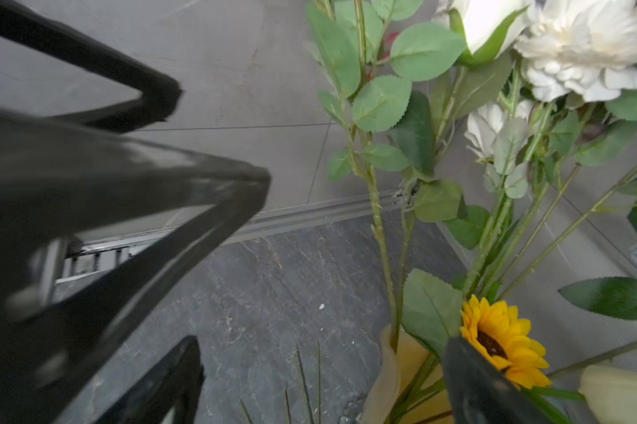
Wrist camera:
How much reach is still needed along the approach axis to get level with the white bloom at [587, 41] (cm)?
12cm.
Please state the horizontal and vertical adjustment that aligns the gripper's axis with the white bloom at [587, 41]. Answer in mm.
142mm right; 80mm up.
